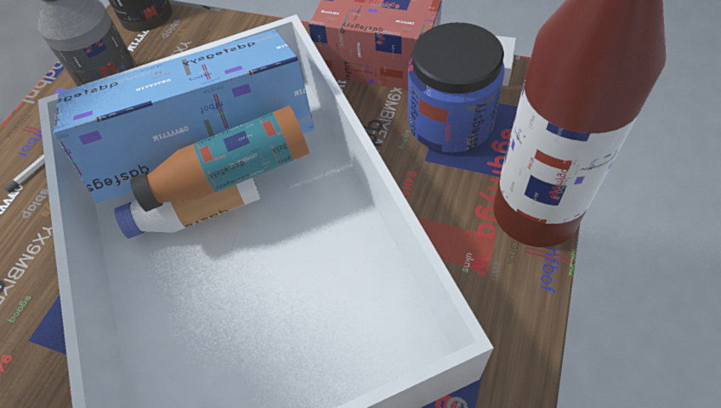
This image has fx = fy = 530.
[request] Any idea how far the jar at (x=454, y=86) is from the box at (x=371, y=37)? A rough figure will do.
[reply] 0.12 metres.
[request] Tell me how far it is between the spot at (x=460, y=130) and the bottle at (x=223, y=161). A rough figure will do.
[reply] 0.22 metres.
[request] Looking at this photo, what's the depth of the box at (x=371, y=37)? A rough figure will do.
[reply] 0.53 metres.
